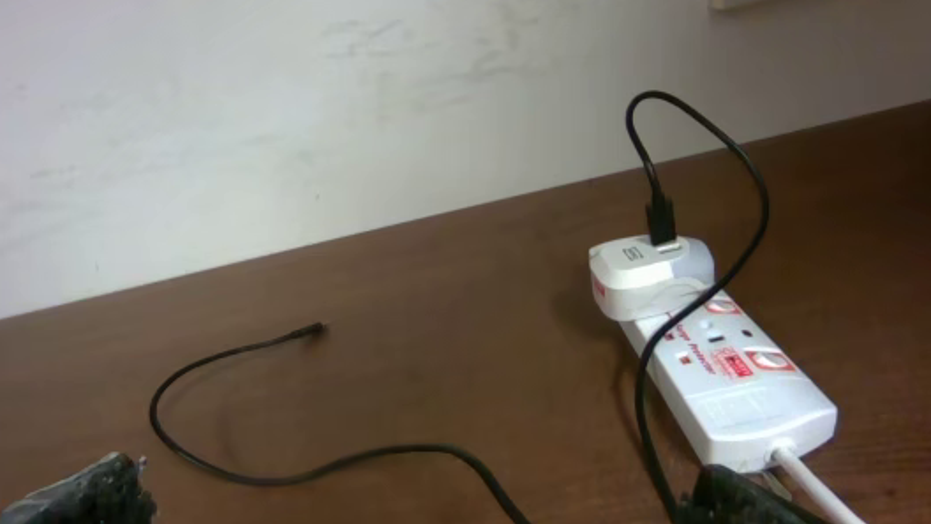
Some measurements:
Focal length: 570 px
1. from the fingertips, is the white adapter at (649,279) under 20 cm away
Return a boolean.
False
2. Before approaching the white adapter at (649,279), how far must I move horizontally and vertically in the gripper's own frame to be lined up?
Right by 13.5 cm, down by 7.1 cm
